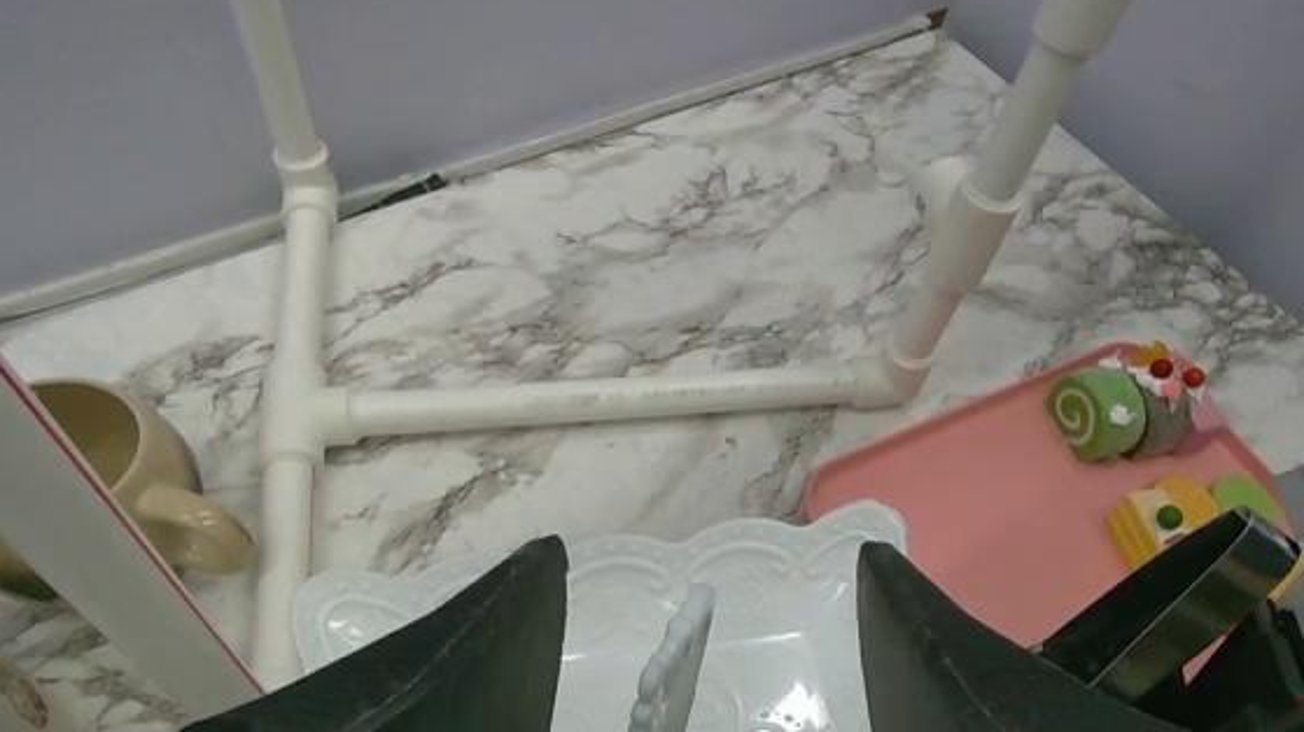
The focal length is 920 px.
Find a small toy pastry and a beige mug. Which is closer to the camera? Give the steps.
Small toy pastry: pixel (1095, 404), depth ≈ 57.5 cm
Beige mug: pixel (134, 451), depth ≈ 43.3 cm
Depths: 43.3 < 57.5
Answer: beige mug
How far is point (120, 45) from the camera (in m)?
0.493
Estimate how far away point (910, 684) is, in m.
0.102
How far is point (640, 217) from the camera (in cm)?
67.1
